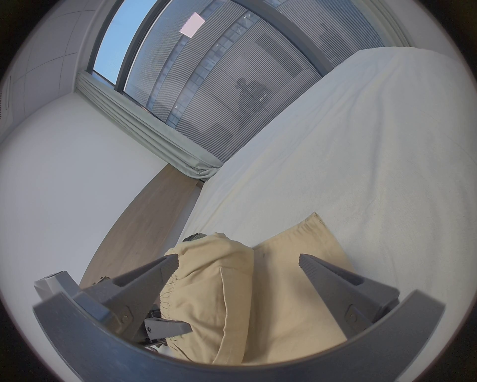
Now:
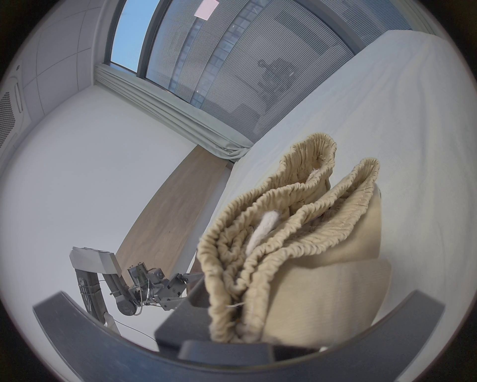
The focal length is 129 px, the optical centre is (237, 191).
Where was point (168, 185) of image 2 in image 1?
[136, 204]
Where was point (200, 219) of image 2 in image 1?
[168, 240]
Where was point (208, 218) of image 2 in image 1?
[176, 239]
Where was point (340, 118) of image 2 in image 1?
[295, 142]
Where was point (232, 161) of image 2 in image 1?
[203, 180]
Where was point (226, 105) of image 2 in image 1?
[198, 125]
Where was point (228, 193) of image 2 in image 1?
[195, 214]
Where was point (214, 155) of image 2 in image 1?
[184, 174]
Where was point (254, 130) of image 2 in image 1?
[225, 150]
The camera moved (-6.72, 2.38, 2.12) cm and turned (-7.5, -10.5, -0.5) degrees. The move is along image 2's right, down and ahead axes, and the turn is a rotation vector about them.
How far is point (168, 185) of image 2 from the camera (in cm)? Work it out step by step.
Same point in image 1: (136, 204)
Lens distortion: too large to triangulate
Estimated depth ≈ 100.6 cm
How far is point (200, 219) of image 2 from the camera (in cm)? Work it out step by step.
Same point in image 1: (168, 240)
Lens distortion: too large to triangulate
Estimated depth ≈ 101.8 cm
